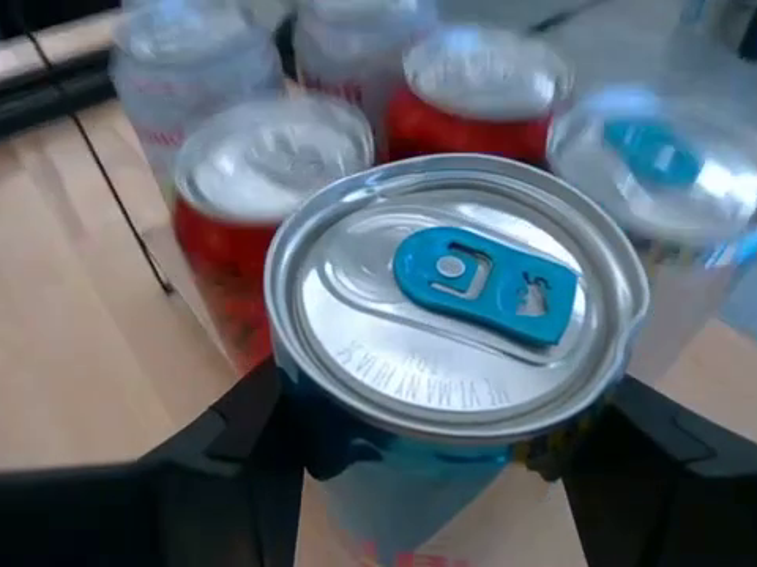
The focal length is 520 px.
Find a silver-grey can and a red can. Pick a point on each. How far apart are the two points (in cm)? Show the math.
Silver-grey can: pixel (694, 180), depth ~ 11.4 cm
Red can: pixel (488, 85), depth ~ 16.2 cm
Difference across the image ~ 5.3 cm
Depth difference = 16.2 - 11.4 = 4.8 cm
Total distance = sqrt(difference across the image**2 + depth difference**2) = sqrt(5.3**2 + 4.8**2) = 7.2 cm
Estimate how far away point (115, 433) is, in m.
0.267
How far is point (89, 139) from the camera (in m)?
0.444
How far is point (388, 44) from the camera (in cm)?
20.3
